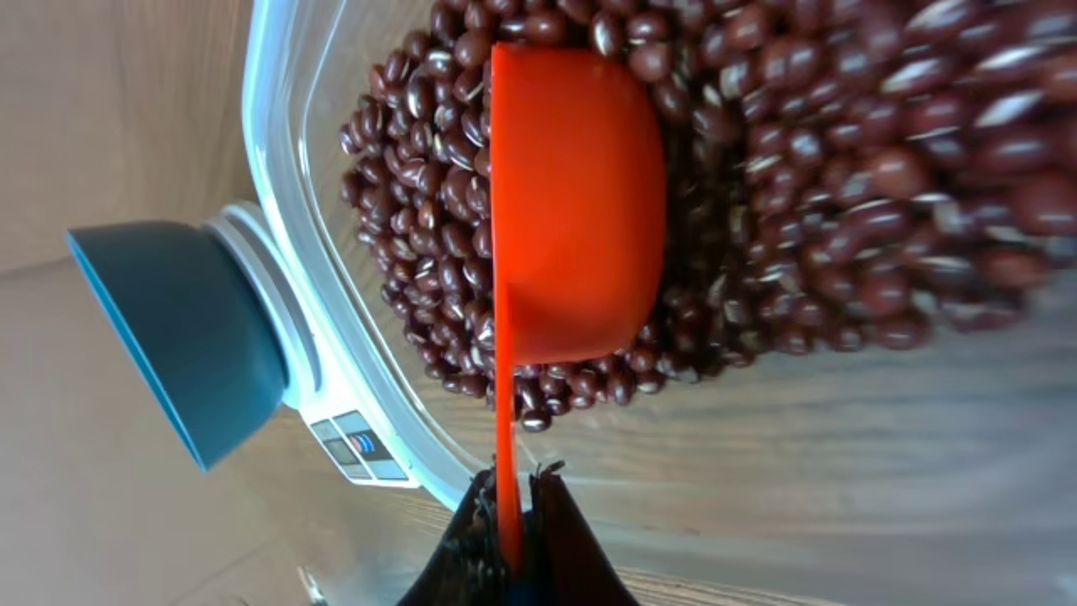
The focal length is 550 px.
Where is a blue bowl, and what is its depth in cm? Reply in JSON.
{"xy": [177, 297], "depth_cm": 28.9}
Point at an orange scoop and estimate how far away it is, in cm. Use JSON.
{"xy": [578, 169], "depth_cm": 9.4}
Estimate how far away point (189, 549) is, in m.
0.965
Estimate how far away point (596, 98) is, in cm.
9.6
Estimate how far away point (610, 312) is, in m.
0.098
